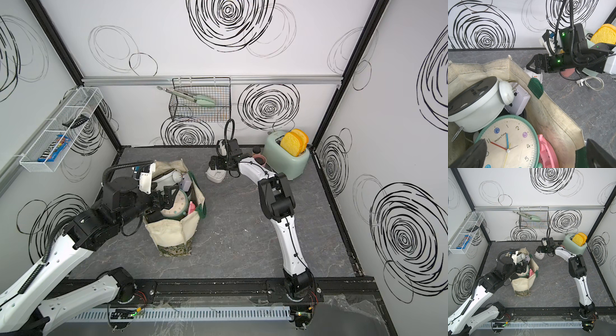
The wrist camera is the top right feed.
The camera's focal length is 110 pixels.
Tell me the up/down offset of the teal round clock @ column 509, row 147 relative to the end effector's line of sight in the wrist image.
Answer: Jog 11.4 cm down.
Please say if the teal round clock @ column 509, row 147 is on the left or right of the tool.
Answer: I'd say left.
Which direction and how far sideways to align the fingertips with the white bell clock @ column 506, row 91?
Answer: 5.9 cm left.
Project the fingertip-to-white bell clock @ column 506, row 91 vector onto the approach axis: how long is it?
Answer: Estimated 11.9 cm.
